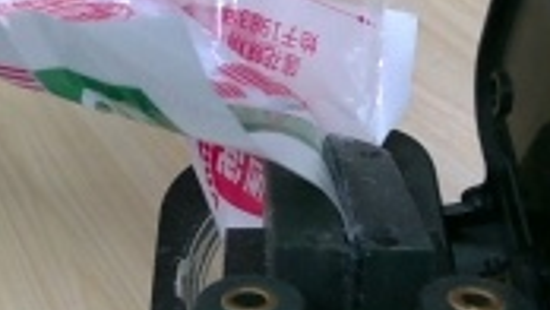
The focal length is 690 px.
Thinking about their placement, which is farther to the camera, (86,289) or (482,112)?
(86,289)

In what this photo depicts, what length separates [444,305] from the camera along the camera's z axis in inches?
2.87

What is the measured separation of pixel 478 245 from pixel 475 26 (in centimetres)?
16.7

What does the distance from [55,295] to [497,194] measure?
195mm

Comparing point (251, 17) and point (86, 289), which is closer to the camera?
point (251, 17)

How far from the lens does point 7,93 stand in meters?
0.358

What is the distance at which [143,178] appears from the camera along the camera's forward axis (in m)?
0.301

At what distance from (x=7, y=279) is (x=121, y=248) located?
0.052 meters

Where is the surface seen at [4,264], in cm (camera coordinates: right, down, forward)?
(-11.7, 4.7, 29.4)

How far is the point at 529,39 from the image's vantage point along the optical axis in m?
0.134

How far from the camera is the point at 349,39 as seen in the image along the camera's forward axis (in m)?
0.139

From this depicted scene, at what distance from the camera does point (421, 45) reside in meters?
0.302

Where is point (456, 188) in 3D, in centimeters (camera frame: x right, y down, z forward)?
(6.8, 1.2, 25.8)

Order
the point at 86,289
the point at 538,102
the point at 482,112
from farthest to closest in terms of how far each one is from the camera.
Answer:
the point at 86,289
the point at 482,112
the point at 538,102

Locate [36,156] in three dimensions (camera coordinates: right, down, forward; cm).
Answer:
(-11.4, 0.1, 32.6)

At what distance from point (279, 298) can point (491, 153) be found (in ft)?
0.315

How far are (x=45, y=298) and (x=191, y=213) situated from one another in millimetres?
128

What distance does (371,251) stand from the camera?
0.082 metres

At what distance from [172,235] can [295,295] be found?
109mm

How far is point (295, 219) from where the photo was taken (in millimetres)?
89

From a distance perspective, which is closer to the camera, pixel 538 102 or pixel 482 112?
pixel 538 102

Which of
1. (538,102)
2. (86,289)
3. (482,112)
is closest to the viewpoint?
(538,102)

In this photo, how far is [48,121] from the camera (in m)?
0.337
